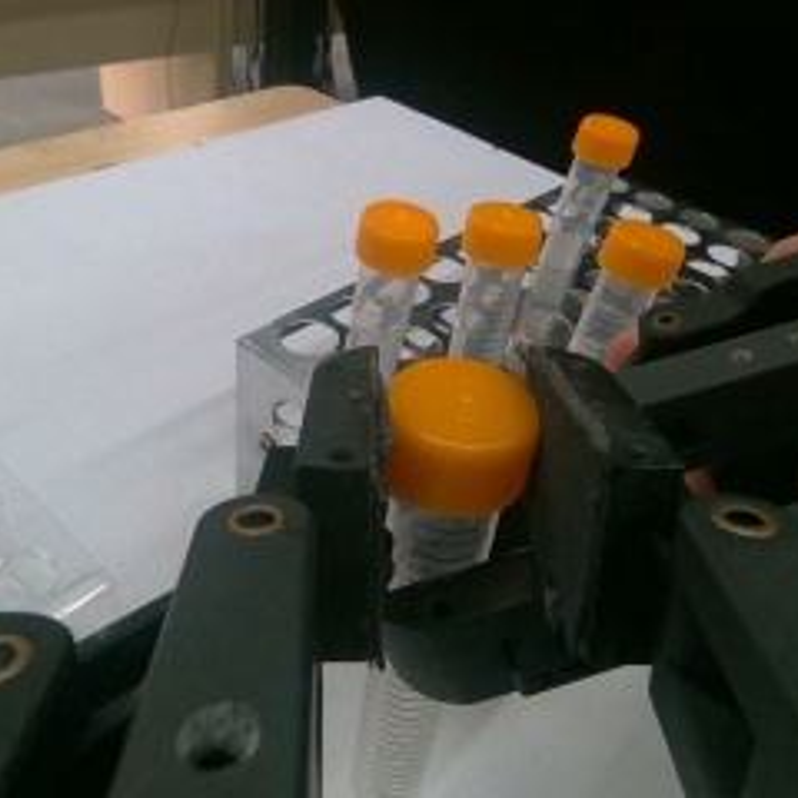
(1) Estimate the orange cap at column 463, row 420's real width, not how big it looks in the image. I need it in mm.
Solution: 18
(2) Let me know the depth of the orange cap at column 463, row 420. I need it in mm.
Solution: 89
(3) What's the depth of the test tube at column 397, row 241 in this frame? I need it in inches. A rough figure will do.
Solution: 7
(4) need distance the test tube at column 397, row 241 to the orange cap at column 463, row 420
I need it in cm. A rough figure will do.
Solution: 10
